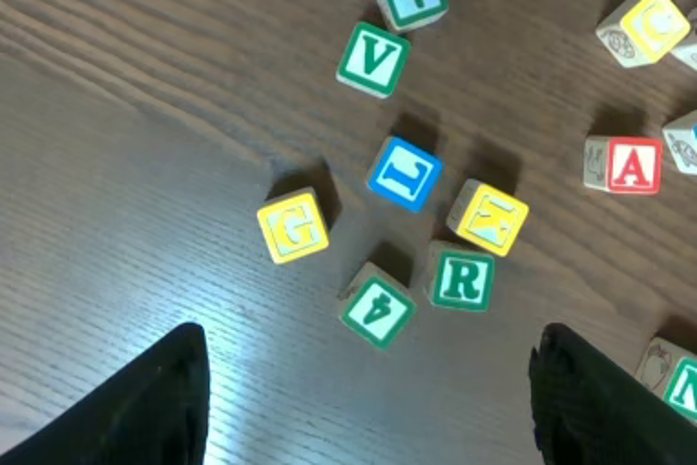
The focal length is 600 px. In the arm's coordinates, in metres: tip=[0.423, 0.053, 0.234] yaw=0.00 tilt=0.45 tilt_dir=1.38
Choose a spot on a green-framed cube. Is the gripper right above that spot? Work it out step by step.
Green-framed cube: pixel (374, 57)
Where the gripper would land: (324, 203)
Gap right in the picture ≈ 0.024 m
Gap up in the picture ≈ 0.078 m
Picture right, in the arm's axes = (cos(yaw), sin(yaw)) = (cos(0.00), sin(0.00)) = (1.000, 0.000)
Picture up, in the arm's axes = (-sin(yaw), cos(yaw)) = (0.000, 1.000)
Move = gap right * picture right + gap up * picture up = 0.024 * (1.000, 0.000) + 0.078 * (0.000, 1.000) = (0.024, 0.078) m
New position = tip + move = (0.423, 0.053) + (0.024, 0.078) = (0.447, 0.131) m
Length of the move = sqrt(0.024^2 + 0.078^2) = 0.082 m
Lined up (within 0.02 m)? 0.082 >= 0.02, so no
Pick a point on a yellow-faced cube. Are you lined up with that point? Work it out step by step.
Yellow-faced cube: pixel (291, 219)
Where the gripper would land: (324, 203)
Gap right in the picture ≈ -0.018 m
Gap up in the picture ≈ -0.006 m
Picture right, in the arm's axes = (cos(yaw), sin(yaw)) = (cos(0.00), sin(0.00)) = (1.000, 0.000)
Picture up, in the arm's axes = (-sin(yaw), cos(yaw)) = (0.000, 1.000)
Move = gap right * picture right + gap up * picture up = -0.018 * (1.000, 0.000) + (-0.006) * (0.000, 1.000) = (-0.018, -0.006) m
New position = tip + move = (0.423, 0.053) + (-0.018, -0.006) = (0.405, 0.047) m
Length of the move = sqrt((-0.018)^2 + (-0.006)^2) = 0.019 m
Lined up (within 0.02 m)? 0.019 < 0.02, so yes
